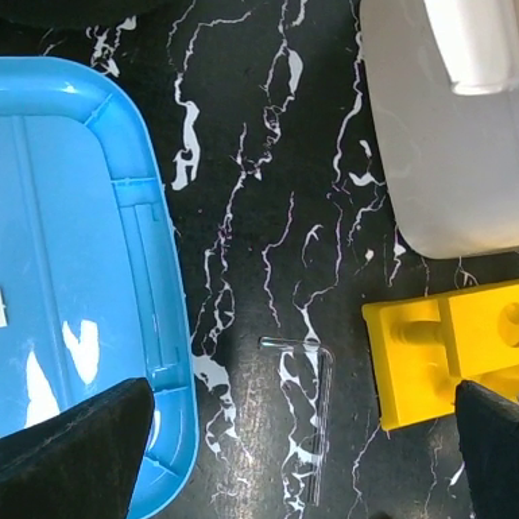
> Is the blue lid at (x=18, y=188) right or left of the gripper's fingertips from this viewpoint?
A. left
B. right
A. left
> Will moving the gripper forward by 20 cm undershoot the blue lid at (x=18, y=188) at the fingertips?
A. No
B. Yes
A. No
